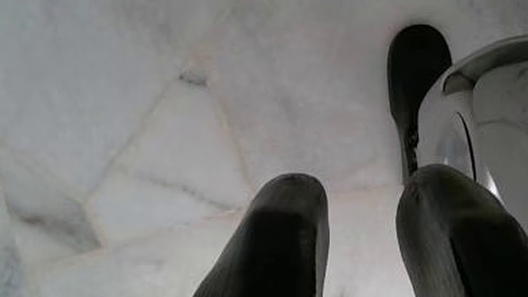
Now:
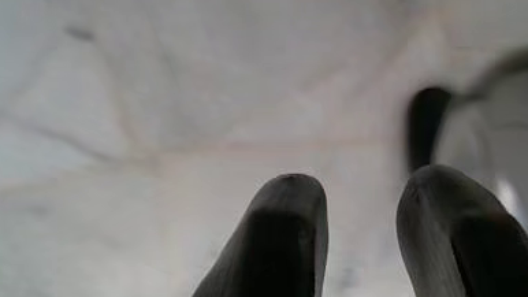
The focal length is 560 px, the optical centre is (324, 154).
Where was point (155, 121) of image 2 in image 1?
[275, 166]
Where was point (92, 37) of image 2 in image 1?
[205, 82]
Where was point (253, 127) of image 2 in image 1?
[378, 168]
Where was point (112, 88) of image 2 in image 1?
[229, 135]
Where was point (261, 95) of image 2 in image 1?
[385, 134]
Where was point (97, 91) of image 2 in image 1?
[214, 138]
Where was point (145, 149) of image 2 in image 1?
hidden
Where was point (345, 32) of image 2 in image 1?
hidden
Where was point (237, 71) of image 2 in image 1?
[359, 112]
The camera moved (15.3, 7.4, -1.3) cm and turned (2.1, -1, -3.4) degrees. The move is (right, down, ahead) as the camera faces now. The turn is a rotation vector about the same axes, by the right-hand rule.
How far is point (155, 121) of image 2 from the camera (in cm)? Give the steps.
In image 1: (275, 166)
Lens distortion: small
With the camera's turn undone = (275, 166) rotated by (-2.1, 1, 3.4) degrees = (284, 184)
Disparity in x = 284 - 155 = 129 px
Pixels from centre = 284 - 324 = -40 px
Depth = (focal length * move right - pixels from centre * move ahead) / disparity = (560 * 15.3 - (-40) * (-1.3)) / 129 = (8568 - 52) / 129 = 8516 / 129 = 66.0 cm
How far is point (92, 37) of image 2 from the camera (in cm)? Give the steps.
In image 1: (205, 82)
Lens distortion: small
With the camera's turn undone = (205, 82) rotated by (-2.1, 1, 3.4) degrees = (219, 96)
Disparity in x = 219 - 92 = 127 px
Pixels from centre = 219 - 324 = -105 px
Depth = (focal length * move right - pixels from centre * move ahead) / disparity = (560 * 15.3 - (-105) * (-1.3)) / 127 = (8568 - 136.5) / 127 = 8431.5 / 127 = 66.4 cm
